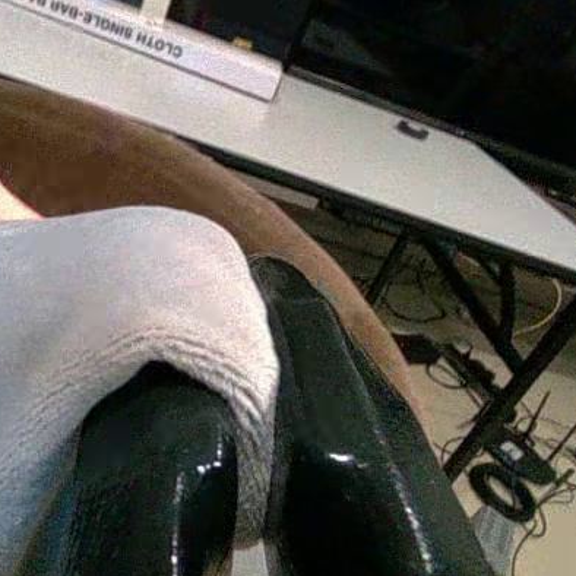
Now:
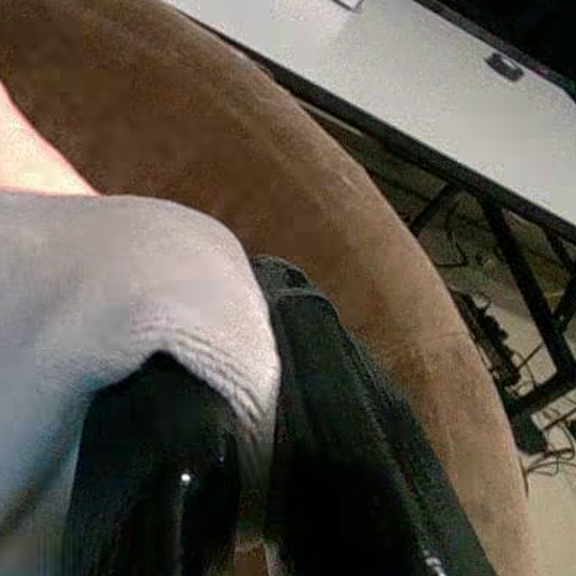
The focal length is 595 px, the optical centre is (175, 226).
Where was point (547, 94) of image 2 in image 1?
[451, 145]
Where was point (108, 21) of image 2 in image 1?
[69, 125]
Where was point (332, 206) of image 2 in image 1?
[250, 228]
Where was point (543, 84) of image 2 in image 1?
[447, 138]
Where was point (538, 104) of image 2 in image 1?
[445, 153]
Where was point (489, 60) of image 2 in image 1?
[397, 126]
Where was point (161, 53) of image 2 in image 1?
[110, 141]
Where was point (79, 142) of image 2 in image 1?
[58, 212]
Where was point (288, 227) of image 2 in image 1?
hidden
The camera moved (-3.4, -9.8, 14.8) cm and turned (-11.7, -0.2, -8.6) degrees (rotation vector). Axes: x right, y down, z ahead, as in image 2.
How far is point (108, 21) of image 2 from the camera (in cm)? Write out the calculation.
Match in image 1: (69, 125)
Lens distortion: small
Corrected for the turn = (69, 125) rotated by (11.7, 0.2, 8.6) degrees = (92, -22)
Disparity in y = -22 − 21 = -43 px
Pixels from centre = -22 − 226 = -248 px
Depth = (focal length × move down − pixels from centre × move ahead) / disparity = (595 × (-9.8) − (-248) × 14.8) / (-43) = (-5831 − (-3670.4)) / (-43) = -2160.6 / (-43) = 50.2 cm
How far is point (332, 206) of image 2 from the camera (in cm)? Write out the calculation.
Match in image 1: (250, 228)
Lens distortion: small
Corrected for the turn = (250, 228) rotated by (11.7, 0.2, 8.6) degrees = (262, 117)
Disparity in y = 117 − 206 = -89 px
Pixels from centre = 117 − 226 = -109 px
Depth = (focal length × move down − pixels from centre × move ahead) / disparity = (595 × (-9.8) − (-109) × 14.8) / (-89) = (-5831 − (-1613.2)) / (-89) = -4217.8 / (-89) = 47.4 cm
